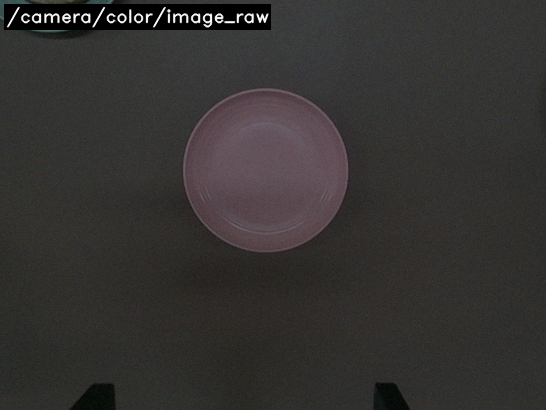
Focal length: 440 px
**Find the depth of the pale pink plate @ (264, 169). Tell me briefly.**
551 mm, roughly.

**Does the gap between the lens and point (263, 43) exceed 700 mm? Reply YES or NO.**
NO.

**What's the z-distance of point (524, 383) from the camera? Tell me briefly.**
The depth is 636 mm.

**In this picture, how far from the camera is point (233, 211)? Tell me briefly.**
Maybe 560 mm.

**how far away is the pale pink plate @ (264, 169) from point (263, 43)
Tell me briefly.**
My estimate is 147 mm.

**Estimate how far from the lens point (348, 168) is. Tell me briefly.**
Estimated at 556 mm.

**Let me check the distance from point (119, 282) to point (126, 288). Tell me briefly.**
About 13 mm.

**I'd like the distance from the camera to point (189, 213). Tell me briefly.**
Roughly 566 mm.

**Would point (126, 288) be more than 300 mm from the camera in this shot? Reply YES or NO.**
YES.

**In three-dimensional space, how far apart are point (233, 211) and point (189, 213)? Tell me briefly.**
Just about 58 mm.

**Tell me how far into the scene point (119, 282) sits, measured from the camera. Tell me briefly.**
Roughly 585 mm.

